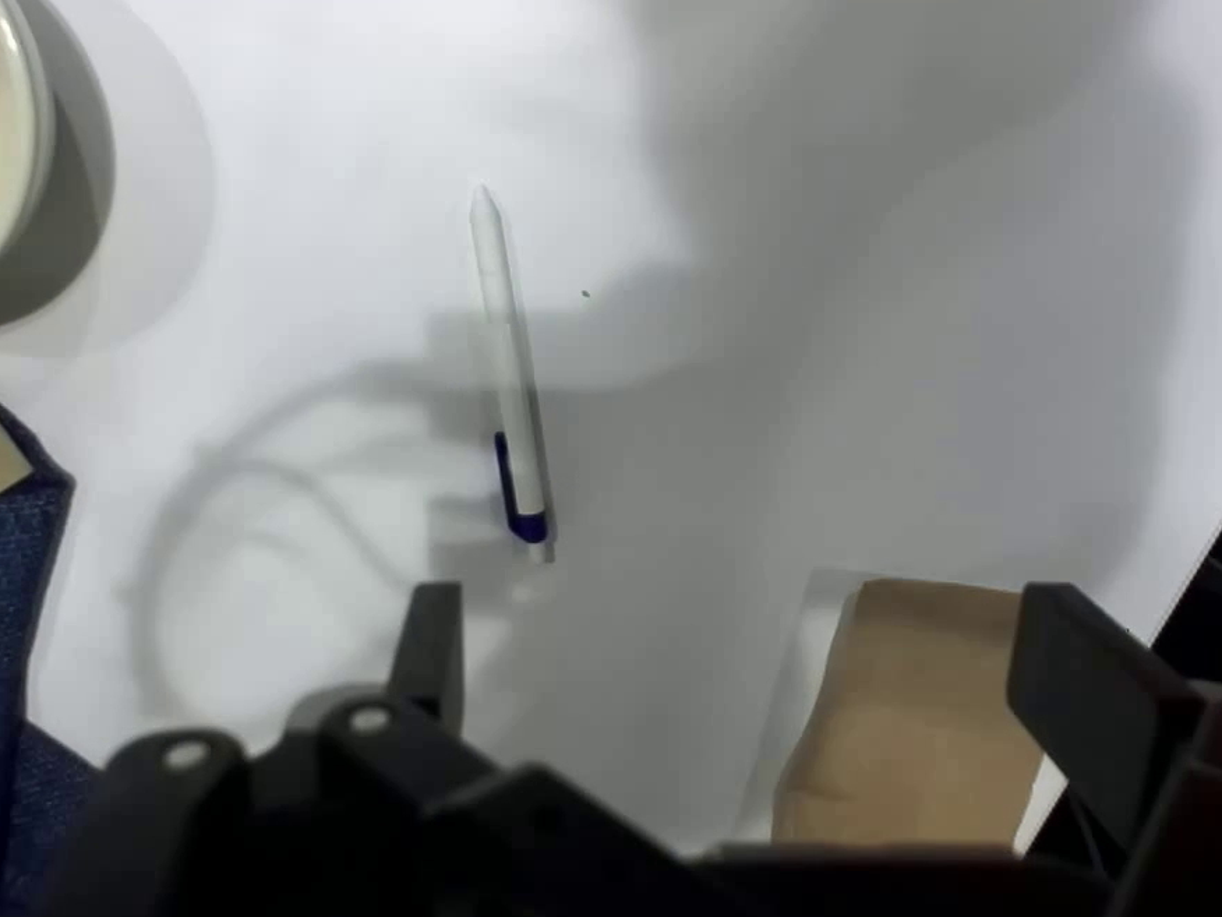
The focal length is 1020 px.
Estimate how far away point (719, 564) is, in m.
0.41
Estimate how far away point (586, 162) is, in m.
0.36
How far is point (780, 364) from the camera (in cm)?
38.6
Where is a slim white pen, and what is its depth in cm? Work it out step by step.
Location: (512, 388)
Endpoints: (473, 197), (538, 558)
Size in the image = √((538 − 473)² + (558 − 197)²) = 367 px
Actual size ≈ 14.0 cm
Distance from the camera = focal length × actual size ÷ size in the image = 1020 × 14.0 ÷ 367 = 38.9 cm
